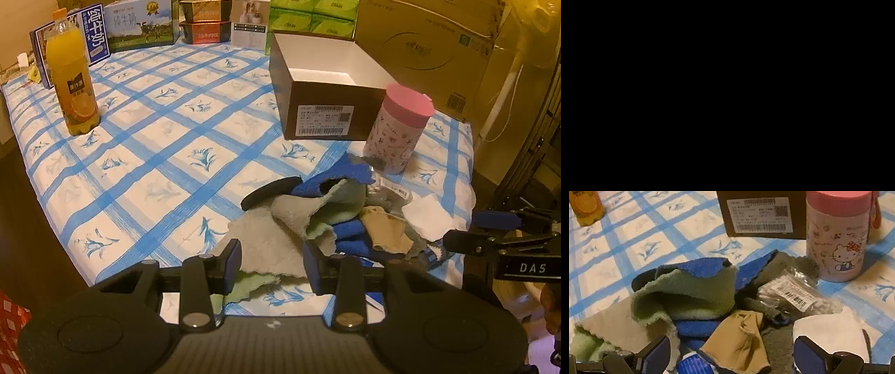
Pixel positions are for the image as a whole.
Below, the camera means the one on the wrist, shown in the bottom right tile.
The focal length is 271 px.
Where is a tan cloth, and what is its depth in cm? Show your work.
Location: (739, 347)
Edge pixels: (699, 349), (762, 341)
Span in the image = √((762 - 699)² + (349 - 341)²) = 64 px
Physical span ≈ 6.3 cm
Distance from the camera = focal length · physical span / span in the image = 271 · 6.3 / 64 = 26.7 cm
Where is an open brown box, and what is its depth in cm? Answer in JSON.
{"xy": [761, 196], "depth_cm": 40.1}
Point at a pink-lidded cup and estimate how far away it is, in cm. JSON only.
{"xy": [839, 228], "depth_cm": 29.8}
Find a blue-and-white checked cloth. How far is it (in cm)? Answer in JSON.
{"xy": [646, 214], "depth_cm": 61.5}
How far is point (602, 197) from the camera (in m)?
0.793
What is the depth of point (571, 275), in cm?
48.9
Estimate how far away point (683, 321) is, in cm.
31.1
